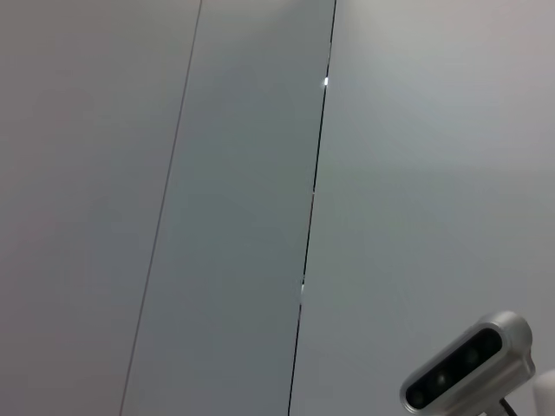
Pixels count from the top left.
The estimated depth of point (x=82, y=195) from the camera is forty-three centimetres.
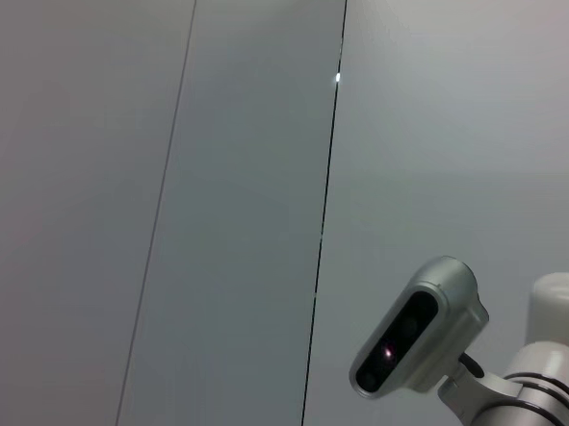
The estimated depth of point (x=339, y=338) from the camera is eighty-two centimetres.
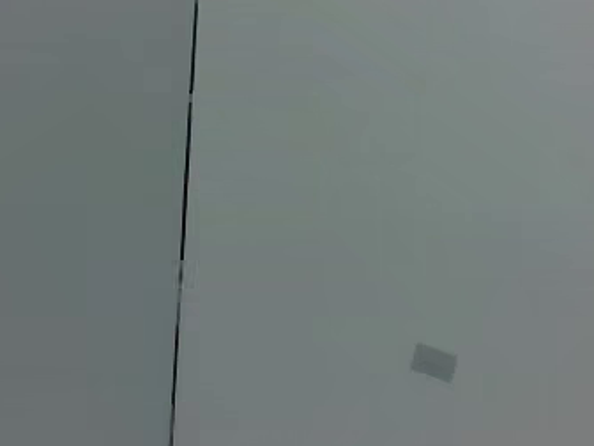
The estimated depth of point (x=577, y=321) from the camera is seventy-six centimetres.
